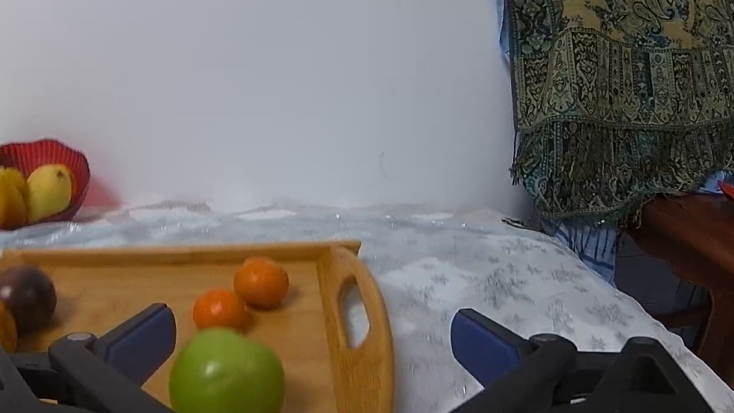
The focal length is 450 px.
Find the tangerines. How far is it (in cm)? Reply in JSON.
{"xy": [219, 309], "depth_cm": 29.3}
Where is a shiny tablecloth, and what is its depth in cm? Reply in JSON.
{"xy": [500, 287], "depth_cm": 38.4}
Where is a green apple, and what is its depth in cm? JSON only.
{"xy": [227, 380], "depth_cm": 18.8}
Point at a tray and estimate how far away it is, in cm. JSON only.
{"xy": [362, 359], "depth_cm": 24.7}
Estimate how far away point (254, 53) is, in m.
0.69
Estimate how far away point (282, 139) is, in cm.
73.0
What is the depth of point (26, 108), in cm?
70.6
